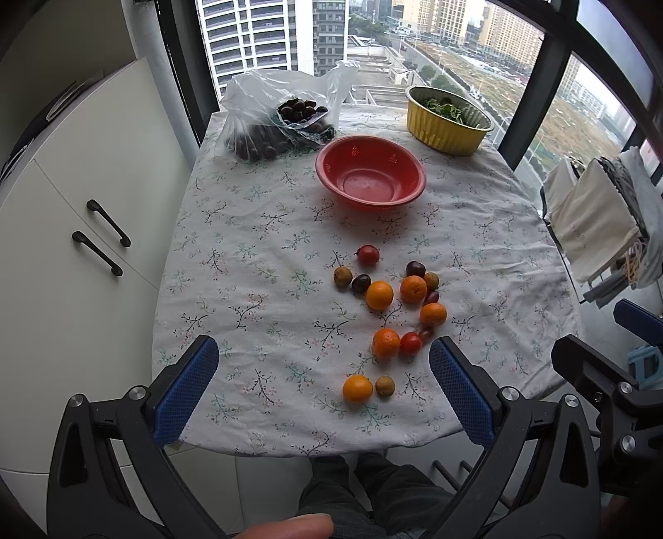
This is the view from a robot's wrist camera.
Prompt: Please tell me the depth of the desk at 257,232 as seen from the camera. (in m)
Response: 0.418

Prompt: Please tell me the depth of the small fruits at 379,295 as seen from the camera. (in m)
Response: 0.335

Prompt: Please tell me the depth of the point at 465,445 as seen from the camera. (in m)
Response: 0.794

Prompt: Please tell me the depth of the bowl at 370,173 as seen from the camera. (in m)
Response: 0.488

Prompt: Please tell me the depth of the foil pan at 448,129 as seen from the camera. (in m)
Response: 0.469

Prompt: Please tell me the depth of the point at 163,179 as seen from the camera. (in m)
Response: 0.512

